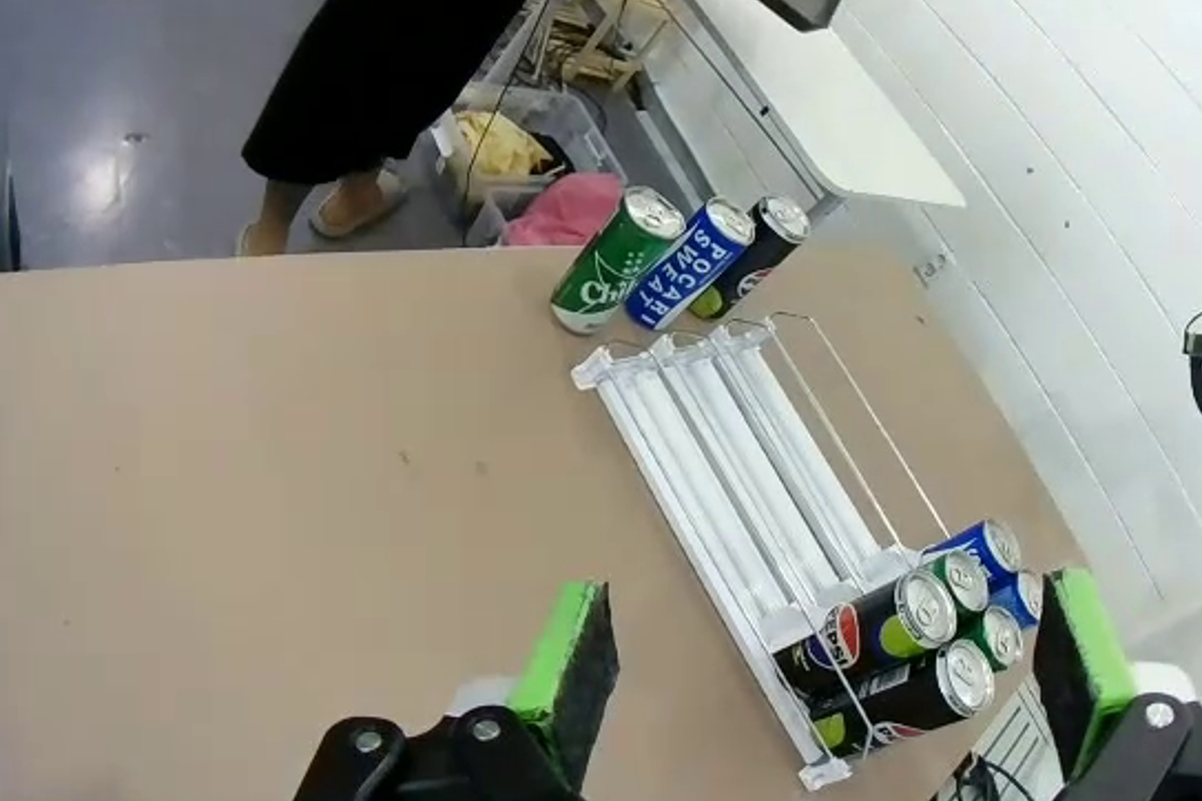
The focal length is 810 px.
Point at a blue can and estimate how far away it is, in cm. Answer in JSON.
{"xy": [716, 240], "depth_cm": 65.5}
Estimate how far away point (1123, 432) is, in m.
1.803
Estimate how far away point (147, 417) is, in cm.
39.5
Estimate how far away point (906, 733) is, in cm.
50.5
